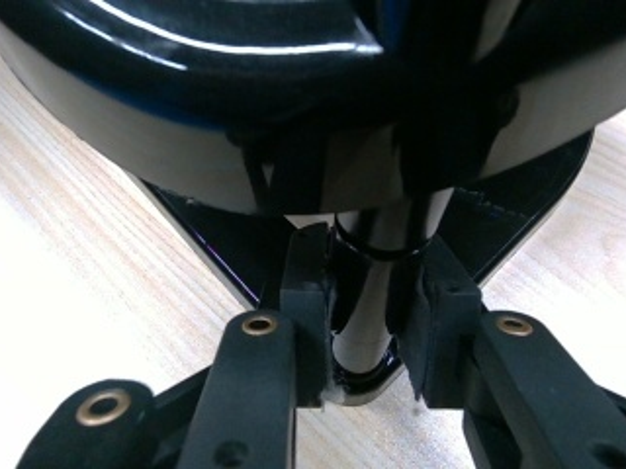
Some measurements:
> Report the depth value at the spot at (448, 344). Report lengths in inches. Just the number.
2.9
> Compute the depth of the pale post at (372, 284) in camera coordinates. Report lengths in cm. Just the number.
7.6
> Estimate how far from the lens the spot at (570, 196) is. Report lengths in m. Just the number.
0.166
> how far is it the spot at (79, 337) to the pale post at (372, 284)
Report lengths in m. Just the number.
0.106
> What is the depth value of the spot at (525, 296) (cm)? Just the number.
14.2
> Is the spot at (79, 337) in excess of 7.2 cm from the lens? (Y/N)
Y.
